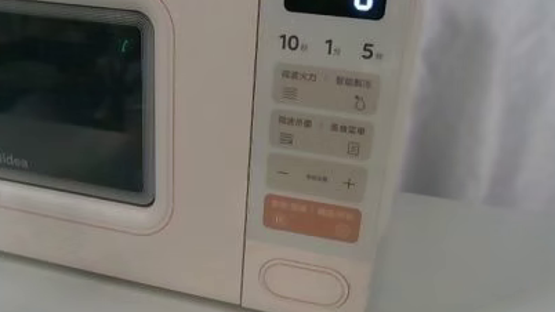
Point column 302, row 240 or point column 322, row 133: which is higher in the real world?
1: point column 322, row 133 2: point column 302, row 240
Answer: 1
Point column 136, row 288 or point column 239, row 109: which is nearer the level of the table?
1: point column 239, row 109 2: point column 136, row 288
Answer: 2
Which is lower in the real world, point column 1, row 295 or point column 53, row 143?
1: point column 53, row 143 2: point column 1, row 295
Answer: 2
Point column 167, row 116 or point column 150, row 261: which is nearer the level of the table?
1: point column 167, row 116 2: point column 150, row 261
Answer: 2
